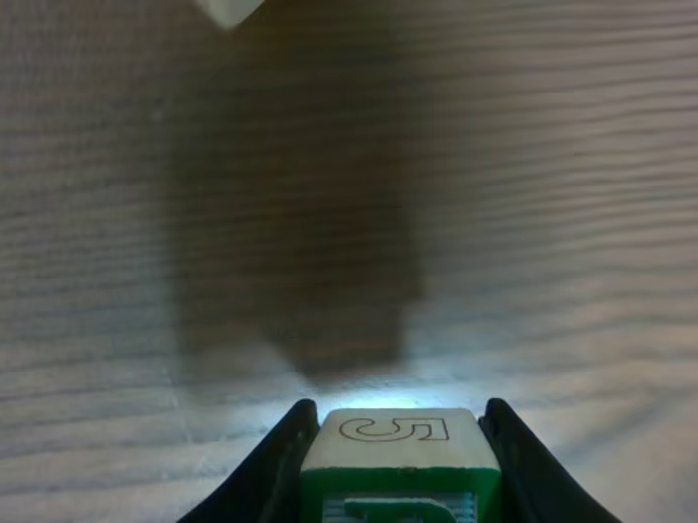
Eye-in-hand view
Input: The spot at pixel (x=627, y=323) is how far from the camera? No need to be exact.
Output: 132 mm
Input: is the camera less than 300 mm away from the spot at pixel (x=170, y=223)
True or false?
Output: True
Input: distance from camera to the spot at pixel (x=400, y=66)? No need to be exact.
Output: 120 mm
